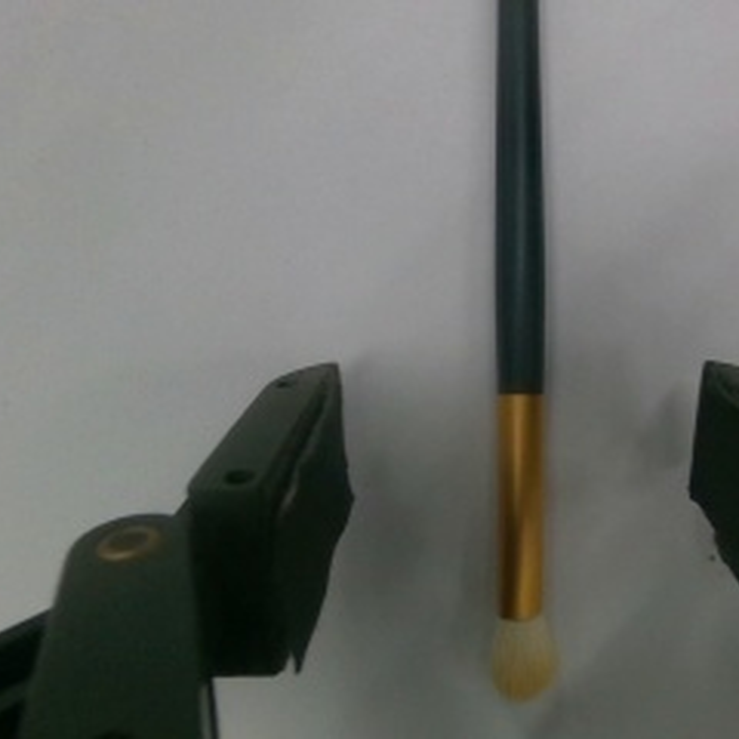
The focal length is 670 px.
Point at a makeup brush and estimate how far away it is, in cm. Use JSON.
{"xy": [521, 645], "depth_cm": 11.1}
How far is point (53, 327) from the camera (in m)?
0.110
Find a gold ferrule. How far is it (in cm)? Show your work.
Location: (521, 481)
Edges: (521, 395), (521, 620)
Apparent span = 620 − 395 = 225 px
True span ≈ 3.7 cm
Depth = focal length × true span ÷ apparent span = 670 × 3.7 ÷ 225 = 11.0 cm
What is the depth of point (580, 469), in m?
0.113
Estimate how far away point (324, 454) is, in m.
0.080
